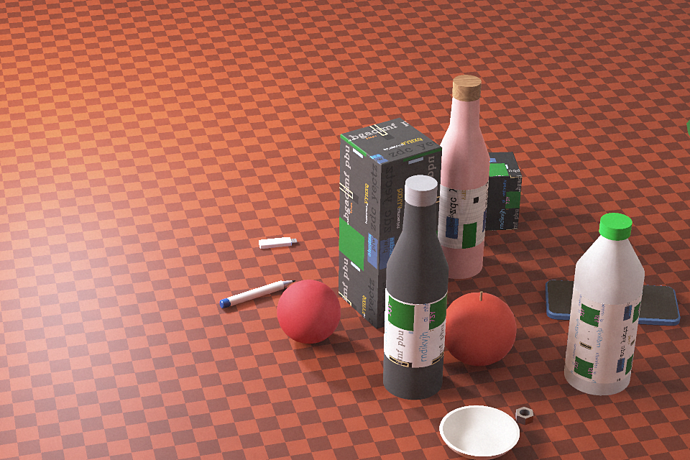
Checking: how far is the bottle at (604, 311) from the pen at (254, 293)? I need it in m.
about 0.4 m

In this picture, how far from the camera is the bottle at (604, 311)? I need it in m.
about 1.4 m

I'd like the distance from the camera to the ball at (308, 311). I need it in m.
about 1.5 m

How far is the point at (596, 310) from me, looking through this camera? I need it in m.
about 1.4 m

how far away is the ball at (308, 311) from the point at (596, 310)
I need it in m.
about 0.3 m

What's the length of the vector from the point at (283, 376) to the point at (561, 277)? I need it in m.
about 0.4 m

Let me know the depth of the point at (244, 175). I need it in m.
about 1.9 m

